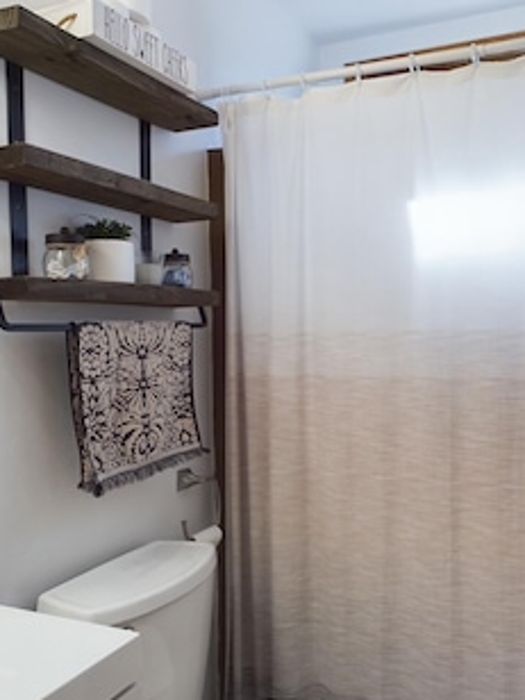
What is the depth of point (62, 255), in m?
1.333
